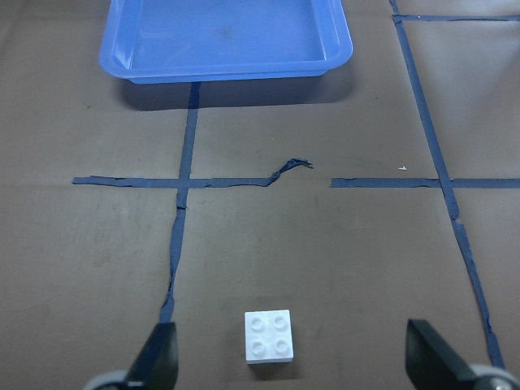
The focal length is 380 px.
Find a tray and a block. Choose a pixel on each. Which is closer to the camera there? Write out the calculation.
Tray: at (158, 41), depth ≈ 44.8 cm
Block: at (268, 328), depth ≈ 25.8 cm
Compare the depths: 25.8 < 44.8
Closer to the camera: block
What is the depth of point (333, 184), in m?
0.343
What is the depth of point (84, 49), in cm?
44.3
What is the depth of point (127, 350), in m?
0.270
